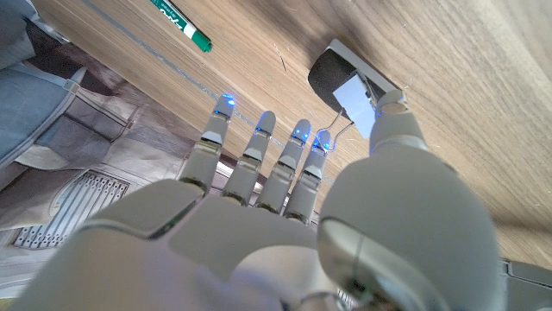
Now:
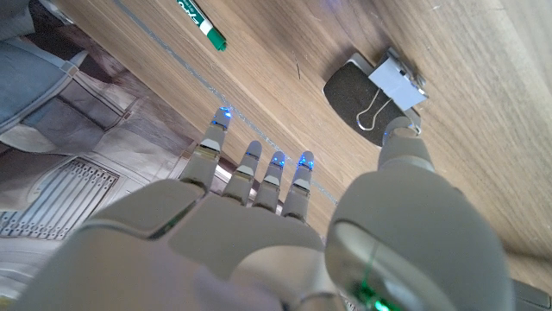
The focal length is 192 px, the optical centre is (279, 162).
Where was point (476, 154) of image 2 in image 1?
[466, 126]
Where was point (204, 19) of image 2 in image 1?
[187, 23]
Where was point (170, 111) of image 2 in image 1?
[170, 115]
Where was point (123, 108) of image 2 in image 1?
[126, 118]
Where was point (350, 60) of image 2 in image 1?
[329, 47]
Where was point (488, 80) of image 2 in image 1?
[468, 51]
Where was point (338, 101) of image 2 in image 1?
[323, 89]
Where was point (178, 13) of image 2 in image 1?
[162, 20]
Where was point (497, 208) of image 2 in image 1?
[495, 178]
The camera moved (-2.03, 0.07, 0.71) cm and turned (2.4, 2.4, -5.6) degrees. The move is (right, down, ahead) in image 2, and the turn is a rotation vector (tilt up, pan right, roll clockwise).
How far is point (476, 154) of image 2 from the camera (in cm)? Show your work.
Match in image 1: (466, 126)
Lens distortion: small
With the camera's turn undone = (466, 126) rotated by (-2.4, -2.4, 5.6) degrees = (452, 153)
Shift in x = 452 − 476 = -24 px
Pixels from centre = 452 − 279 = 173 px
Depth = (focal length × move right − pixels from centre × move ahead) / shift = (192 × (-2.03) − 173 × 0.71) / (-24) = (-389.76 − 122.83) / (-24) = -512.59 / (-24) = 21.4 cm
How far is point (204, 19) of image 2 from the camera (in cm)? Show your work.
Match in image 1: (187, 23)
Lens distortion: small, but non-square pixels can throw off triangulation
Depth by eye ≈ 26.9 cm
